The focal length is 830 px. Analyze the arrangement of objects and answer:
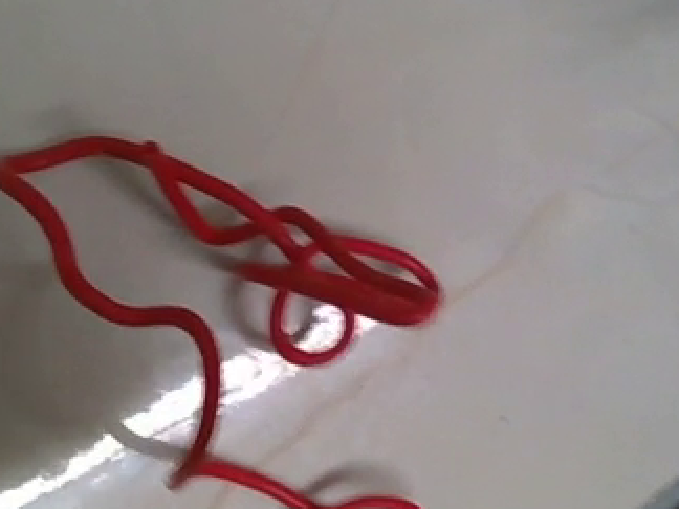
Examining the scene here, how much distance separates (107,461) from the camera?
131mm

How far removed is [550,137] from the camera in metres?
0.178

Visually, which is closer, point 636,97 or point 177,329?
point 177,329

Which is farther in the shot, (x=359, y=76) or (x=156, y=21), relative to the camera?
(x=359, y=76)

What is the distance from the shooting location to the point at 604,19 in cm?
18.4

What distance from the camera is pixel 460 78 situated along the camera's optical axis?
163 mm

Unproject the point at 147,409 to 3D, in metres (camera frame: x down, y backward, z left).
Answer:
(0.026, -0.134, 0.032)

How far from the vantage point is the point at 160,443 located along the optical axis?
136 mm

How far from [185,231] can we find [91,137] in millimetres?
21

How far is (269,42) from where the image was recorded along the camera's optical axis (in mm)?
140

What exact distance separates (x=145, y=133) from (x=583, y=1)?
10.2cm

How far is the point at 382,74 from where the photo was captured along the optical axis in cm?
15.3

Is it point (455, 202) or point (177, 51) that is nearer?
point (177, 51)

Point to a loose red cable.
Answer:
[283,279]

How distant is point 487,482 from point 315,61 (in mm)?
97

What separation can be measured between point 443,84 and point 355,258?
0.038 metres

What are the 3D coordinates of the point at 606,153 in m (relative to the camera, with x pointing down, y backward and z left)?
(-0.022, -0.188, -0.059)

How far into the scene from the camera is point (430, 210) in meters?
0.163
